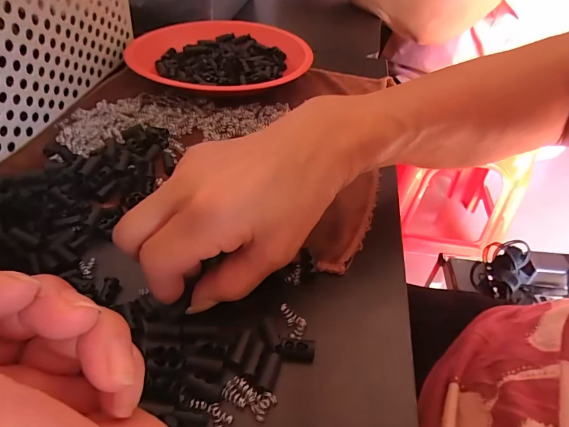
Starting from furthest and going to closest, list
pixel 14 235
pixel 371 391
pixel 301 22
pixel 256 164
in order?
1. pixel 301 22
2. pixel 371 391
3. pixel 14 235
4. pixel 256 164

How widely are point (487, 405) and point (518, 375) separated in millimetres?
32

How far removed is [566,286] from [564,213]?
2.952 ft

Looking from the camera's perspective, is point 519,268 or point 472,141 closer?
point 472,141

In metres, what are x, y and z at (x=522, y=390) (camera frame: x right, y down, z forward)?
(0.168, 0.124, 0.263)

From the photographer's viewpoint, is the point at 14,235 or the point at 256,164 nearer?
the point at 256,164

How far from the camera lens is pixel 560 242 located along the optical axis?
1.517 meters

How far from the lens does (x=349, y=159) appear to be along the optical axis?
0.200 m

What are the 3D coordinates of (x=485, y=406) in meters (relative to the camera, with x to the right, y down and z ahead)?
(0.147, 0.141, 0.272)

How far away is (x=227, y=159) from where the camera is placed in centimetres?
18.9

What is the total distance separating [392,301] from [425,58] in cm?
59.3

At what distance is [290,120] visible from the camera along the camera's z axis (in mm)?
203

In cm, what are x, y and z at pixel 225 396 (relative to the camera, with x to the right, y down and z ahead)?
(-2.9, 9.0, 18.4)

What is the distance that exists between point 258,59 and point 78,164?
25.1 cm

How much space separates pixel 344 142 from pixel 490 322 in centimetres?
28.7

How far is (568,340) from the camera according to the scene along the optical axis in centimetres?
26.4

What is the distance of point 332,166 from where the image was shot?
0.196 metres

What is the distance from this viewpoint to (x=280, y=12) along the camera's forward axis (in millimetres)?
734

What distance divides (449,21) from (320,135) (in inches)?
20.40

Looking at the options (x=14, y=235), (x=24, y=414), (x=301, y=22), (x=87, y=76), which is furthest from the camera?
(x=301, y=22)

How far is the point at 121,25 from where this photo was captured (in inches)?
16.72

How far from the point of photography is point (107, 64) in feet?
1.361

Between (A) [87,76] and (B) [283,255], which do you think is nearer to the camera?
(B) [283,255]
